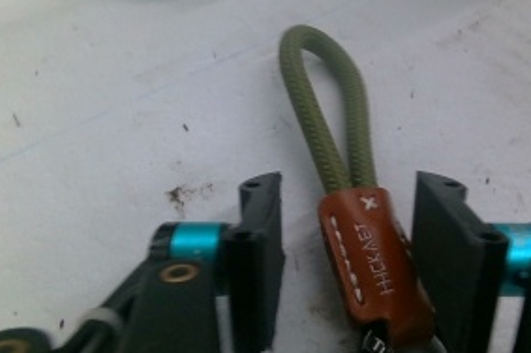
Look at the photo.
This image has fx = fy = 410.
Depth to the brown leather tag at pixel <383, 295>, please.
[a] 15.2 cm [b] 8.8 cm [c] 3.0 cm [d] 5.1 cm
[b]
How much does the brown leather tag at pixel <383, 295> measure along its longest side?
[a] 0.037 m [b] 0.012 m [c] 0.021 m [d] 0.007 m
[a]
